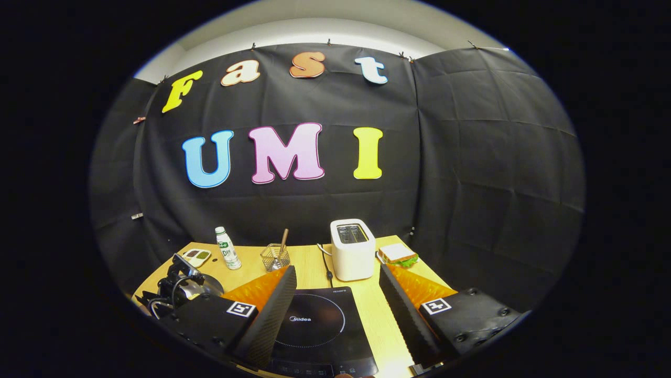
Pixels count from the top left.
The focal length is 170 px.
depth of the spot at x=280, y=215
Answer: The depth is 858 millimeters.
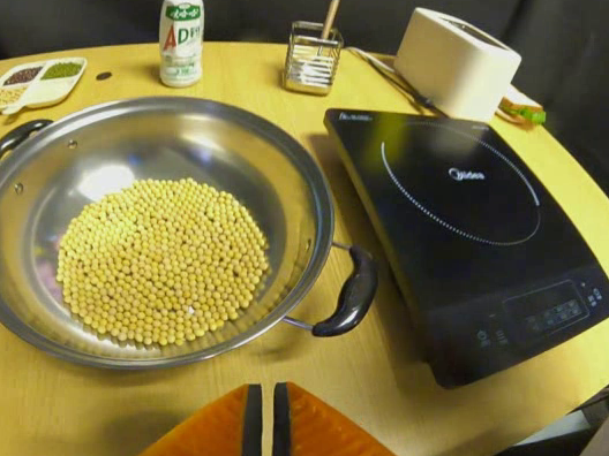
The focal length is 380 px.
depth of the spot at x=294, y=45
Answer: The depth is 501 millimeters.
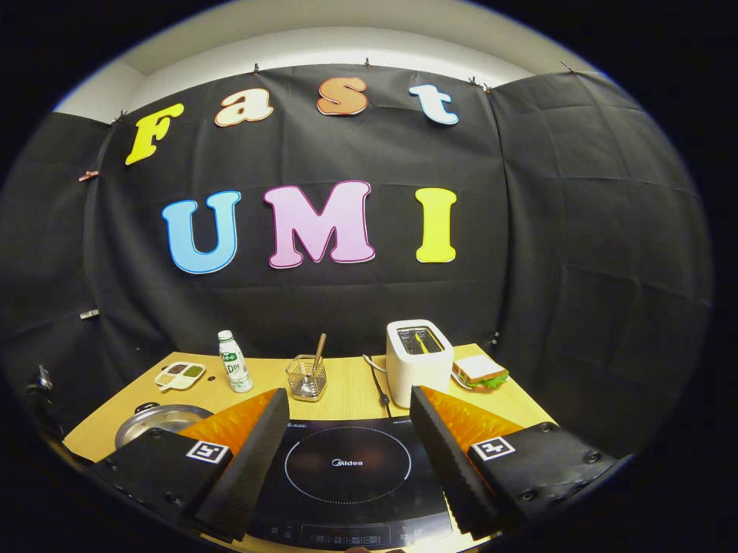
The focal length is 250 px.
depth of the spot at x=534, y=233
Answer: The depth is 820 millimeters.
